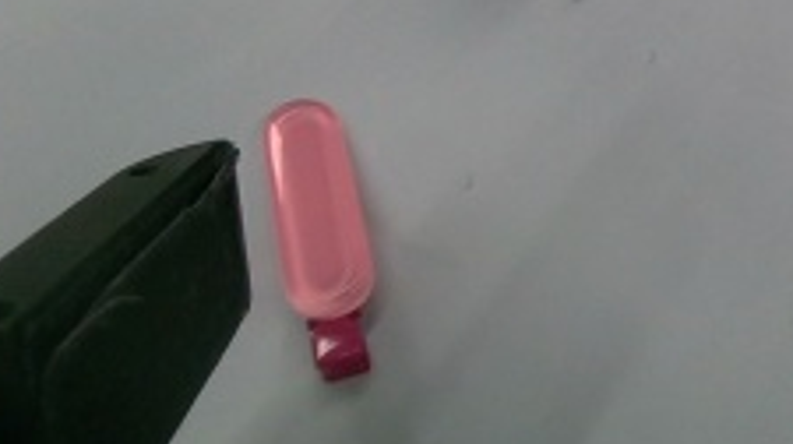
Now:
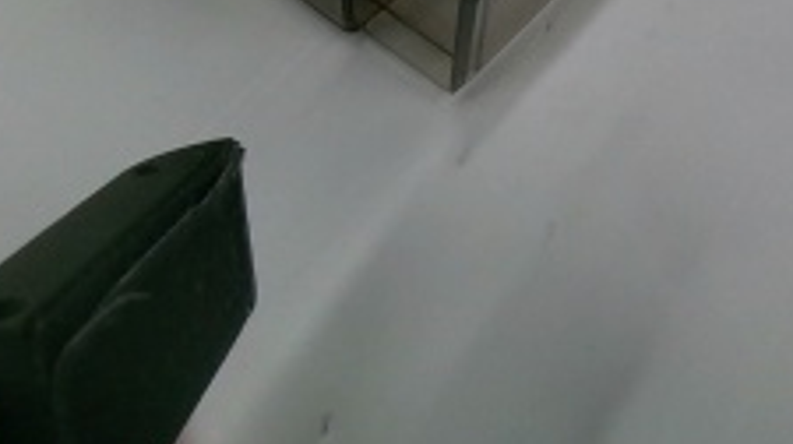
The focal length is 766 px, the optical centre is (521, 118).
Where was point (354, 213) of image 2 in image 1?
[489, 31]
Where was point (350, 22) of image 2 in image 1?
out of view
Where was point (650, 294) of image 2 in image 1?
[732, 111]
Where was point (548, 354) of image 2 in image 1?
[648, 147]
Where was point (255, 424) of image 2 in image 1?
[414, 175]
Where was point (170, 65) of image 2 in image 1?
out of view
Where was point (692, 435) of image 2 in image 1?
[766, 216]
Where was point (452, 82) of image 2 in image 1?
out of view
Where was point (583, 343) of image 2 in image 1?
[676, 142]
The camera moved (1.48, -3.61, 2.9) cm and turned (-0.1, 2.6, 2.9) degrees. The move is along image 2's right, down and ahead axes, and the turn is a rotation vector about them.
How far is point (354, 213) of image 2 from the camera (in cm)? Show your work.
Match in image 1: (489, 31)
Lens distortion: small
With the camera's turn undone = (489, 31) rotated by (0.1, -2.6, -2.9) degrees = (450, 32)
Shift in y = 32 - 213 = -181 px
Pixels from centre = 32 - 118 = -86 px
Depth = (focal length · move down - pixels from centre · move ahead) / shift = (766 · (-3.61) - (-86) · 2.9) / (-181) = (-2765.26 - (-249.4)) / (-181) = -2515.86 / (-181) = 13.9 cm
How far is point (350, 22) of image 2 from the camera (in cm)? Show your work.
Match in image 1: out of view, so can't triangulate
Depth ≈ 15.1 cm
